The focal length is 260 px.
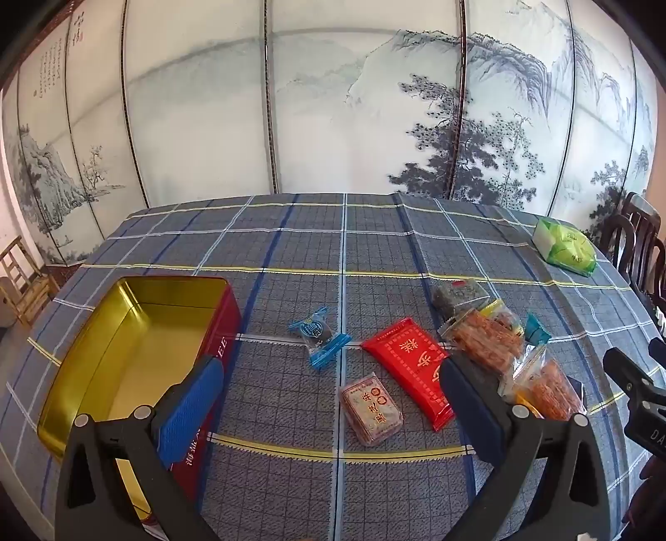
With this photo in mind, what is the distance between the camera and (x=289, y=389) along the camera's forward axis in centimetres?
20.8

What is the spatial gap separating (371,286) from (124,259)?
1.472ft

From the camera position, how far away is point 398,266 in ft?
1.11

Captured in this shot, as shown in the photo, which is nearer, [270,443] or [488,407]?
[488,407]

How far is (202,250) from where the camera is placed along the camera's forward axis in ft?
1.25

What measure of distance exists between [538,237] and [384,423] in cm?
47.5

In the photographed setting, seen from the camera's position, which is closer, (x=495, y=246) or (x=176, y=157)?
(x=495, y=246)

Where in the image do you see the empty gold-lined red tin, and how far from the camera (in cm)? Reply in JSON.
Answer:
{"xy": [137, 346], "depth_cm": 23.1}

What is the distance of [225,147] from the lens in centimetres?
60.6

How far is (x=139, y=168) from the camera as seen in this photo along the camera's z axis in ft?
2.04

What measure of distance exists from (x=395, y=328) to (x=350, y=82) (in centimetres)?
58.8

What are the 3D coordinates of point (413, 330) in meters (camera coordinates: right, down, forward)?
(0.080, 0.047, 0.240)

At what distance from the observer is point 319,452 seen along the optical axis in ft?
0.54

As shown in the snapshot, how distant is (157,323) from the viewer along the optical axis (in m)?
0.26

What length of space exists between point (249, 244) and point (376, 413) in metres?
0.31

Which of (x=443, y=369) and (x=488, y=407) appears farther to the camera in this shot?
(x=443, y=369)

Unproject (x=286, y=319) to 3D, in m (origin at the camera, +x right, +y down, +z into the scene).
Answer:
(-0.048, 0.039, 0.270)

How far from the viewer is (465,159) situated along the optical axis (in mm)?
586
